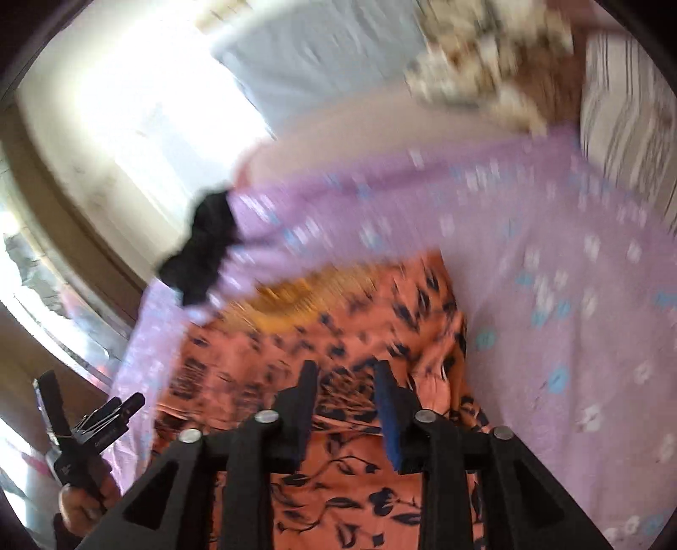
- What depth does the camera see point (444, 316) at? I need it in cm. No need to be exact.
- About 25cm
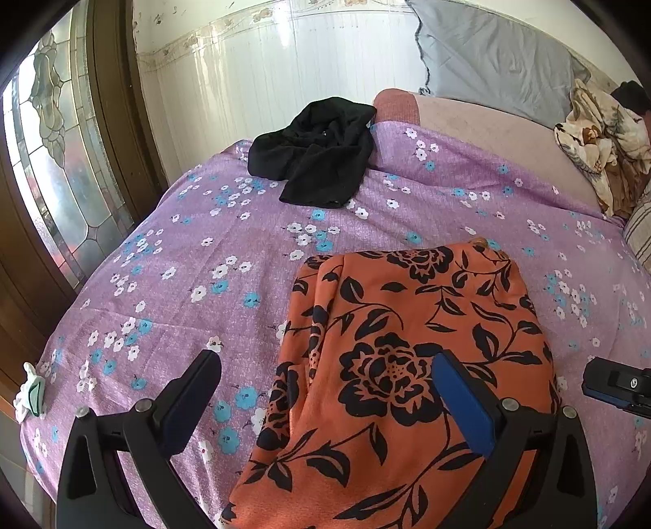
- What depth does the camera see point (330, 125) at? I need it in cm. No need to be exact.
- About 54cm
